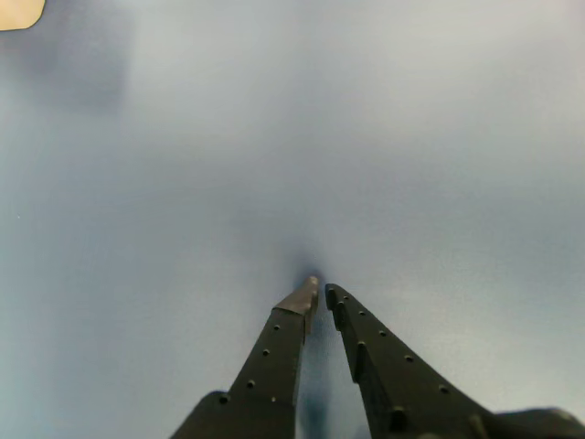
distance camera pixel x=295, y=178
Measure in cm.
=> Its depth is about 14.3 cm.
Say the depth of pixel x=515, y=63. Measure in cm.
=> About 14.0 cm from the camera.
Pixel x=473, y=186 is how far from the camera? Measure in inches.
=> It's roughly 5.2 in from the lens.
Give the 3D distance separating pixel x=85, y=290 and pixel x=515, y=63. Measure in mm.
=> It's about 318 mm.
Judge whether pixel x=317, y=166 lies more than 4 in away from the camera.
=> Yes
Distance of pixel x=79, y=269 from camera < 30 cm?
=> Yes
